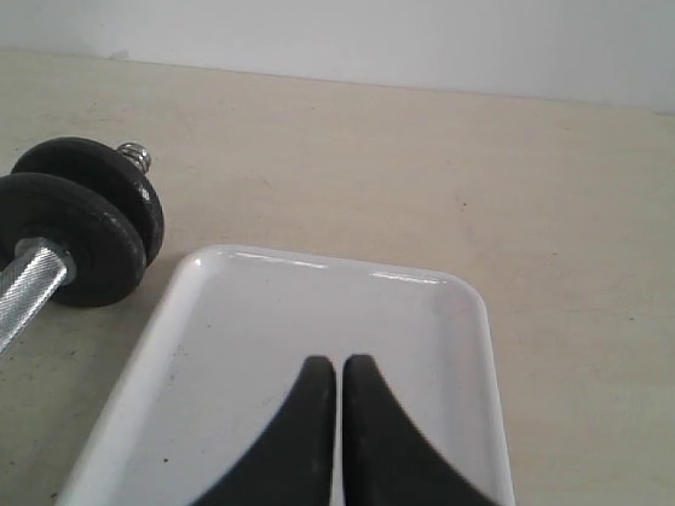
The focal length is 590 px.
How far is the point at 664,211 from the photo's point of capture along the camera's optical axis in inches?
19.68

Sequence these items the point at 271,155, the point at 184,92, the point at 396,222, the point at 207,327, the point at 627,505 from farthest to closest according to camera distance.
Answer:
the point at 184,92, the point at 271,155, the point at 396,222, the point at 207,327, the point at 627,505

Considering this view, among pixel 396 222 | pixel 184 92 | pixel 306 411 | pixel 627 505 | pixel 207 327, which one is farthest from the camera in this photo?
pixel 184 92

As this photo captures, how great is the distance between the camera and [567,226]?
18.56 inches

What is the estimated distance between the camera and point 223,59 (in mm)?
649

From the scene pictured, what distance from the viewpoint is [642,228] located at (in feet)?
1.565

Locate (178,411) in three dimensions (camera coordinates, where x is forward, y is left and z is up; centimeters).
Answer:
(30.9, 8.1, -8.1)

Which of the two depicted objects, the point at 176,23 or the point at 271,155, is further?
the point at 176,23

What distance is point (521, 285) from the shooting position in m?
0.410

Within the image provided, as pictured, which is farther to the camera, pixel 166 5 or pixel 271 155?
pixel 166 5

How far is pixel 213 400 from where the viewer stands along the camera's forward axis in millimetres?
316

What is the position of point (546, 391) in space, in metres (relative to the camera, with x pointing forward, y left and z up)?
(0.339, -0.118, -0.078)

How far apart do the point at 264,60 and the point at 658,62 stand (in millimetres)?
419

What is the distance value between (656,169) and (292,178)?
344 millimetres

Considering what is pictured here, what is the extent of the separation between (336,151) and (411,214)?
0.110 m

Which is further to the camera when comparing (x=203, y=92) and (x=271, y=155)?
(x=203, y=92)

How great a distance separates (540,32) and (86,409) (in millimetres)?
546

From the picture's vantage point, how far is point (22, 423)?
0.981 feet

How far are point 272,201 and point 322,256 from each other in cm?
8.6

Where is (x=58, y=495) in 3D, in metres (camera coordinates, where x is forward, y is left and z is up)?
(0.267, 0.121, -0.106)

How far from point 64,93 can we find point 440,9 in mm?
380

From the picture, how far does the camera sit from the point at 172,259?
1.321ft

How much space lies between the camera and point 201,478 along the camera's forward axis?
282 millimetres
